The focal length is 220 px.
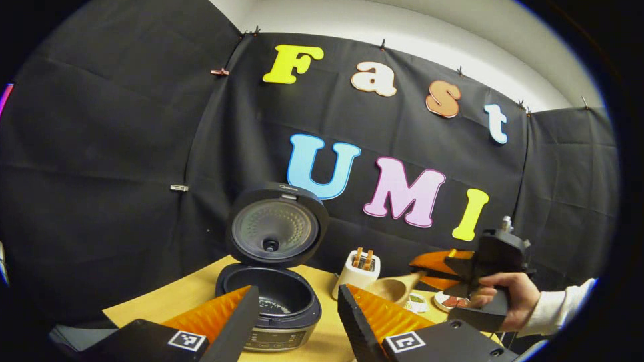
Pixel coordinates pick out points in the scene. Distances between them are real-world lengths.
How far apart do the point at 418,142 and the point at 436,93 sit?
1.161 feet

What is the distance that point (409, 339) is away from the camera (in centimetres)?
6.0

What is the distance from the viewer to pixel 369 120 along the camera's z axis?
3.353 feet

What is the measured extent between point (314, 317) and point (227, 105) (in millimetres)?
1174

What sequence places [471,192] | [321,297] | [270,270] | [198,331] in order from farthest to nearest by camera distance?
1. [471,192]
2. [321,297]
3. [270,270]
4. [198,331]

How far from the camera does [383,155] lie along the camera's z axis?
3.286 ft

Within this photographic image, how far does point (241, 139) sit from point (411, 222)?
0.958 meters

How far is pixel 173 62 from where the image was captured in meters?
0.661

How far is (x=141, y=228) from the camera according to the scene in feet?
2.216

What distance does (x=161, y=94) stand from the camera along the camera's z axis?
67.3cm

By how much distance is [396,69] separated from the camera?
3.317ft

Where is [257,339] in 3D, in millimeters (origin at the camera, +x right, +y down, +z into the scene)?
(-110, 320, 273)

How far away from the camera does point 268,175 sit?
1.059 m

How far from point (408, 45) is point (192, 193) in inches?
64.19

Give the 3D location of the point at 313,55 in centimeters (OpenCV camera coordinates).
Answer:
(-3.6, -83.7, 106.9)

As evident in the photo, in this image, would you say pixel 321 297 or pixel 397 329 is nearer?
pixel 397 329

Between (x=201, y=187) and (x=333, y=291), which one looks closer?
(x=333, y=291)

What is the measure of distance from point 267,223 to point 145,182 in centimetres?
66.2

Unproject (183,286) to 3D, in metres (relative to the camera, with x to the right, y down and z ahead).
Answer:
(-0.388, 0.337, 0.450)

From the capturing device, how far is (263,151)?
1062mm

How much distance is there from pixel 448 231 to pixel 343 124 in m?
0.806

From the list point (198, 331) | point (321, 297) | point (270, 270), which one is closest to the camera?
point (198, 331)

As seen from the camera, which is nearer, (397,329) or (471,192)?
(397,329)
